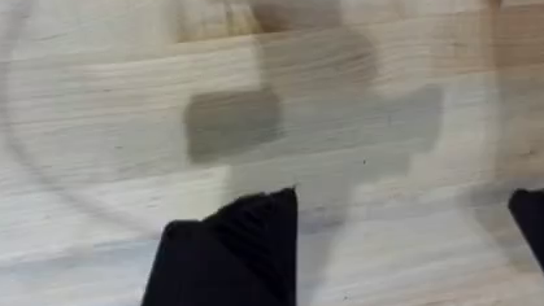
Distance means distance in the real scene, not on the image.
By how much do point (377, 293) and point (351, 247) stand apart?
5.4 centimetres

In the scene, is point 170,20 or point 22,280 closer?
point 170,20

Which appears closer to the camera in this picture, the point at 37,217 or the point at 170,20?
the point at 170,20

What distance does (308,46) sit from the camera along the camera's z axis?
337 mm

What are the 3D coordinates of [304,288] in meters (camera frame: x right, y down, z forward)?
(0.027, 0.113, 0.391)

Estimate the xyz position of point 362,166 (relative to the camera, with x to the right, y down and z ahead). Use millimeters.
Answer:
(72, 11, 368)

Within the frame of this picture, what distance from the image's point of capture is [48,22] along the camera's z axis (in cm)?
31.3

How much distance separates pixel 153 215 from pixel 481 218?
0.27 m

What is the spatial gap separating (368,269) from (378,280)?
16mm

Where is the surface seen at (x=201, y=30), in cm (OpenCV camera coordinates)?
(-4.7, -8.3, 32.6)

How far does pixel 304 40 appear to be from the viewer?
1.102 ft

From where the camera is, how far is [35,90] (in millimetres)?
323

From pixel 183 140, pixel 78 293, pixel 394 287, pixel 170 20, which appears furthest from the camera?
pixel 394 287

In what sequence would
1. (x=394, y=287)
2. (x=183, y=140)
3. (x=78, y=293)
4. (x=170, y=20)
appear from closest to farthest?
(x=170, y=20)
(x=183, y=140)
(x=78, y=293)
(x=394, y=287)

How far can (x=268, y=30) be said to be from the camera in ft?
1.09

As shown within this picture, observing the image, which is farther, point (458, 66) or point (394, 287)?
point (394, 287)

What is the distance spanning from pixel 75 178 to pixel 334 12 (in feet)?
0.71

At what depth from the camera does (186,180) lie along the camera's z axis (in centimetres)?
35.4

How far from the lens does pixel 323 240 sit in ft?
1.25

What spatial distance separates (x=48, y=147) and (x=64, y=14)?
9.0 cm

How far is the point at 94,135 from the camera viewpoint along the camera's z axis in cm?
33.6

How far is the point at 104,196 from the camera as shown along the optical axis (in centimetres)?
34.9

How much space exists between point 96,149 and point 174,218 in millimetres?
75
